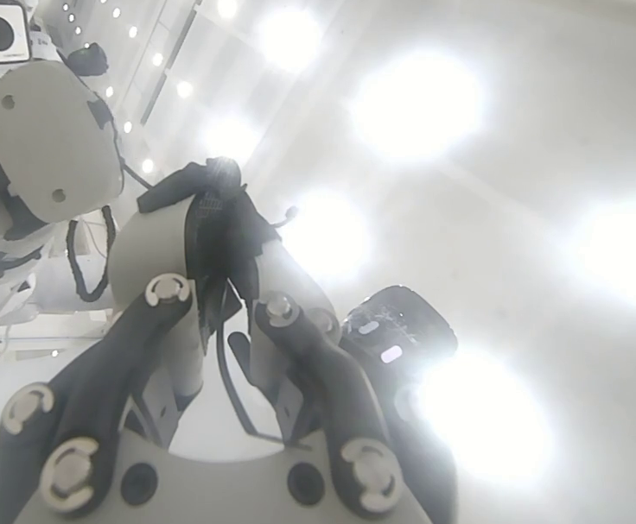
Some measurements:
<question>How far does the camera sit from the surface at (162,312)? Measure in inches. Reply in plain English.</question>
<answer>The distance from the camera to the surface at (162,312) is 3.4 inches.</answer>
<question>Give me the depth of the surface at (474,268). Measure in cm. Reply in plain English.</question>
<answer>The range from the camera to the surface at (474,268) is 376.3 centimetres.</answer>
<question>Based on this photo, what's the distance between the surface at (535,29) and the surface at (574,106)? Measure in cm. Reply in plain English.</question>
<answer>The surface at (574,106) lies at a distance from the surface at (535,29) of about 73.2 centimetres.</answer>
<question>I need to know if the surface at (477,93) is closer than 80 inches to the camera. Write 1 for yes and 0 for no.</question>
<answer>0</answer>
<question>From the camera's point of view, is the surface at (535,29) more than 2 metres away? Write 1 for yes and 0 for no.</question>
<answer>1</answer>
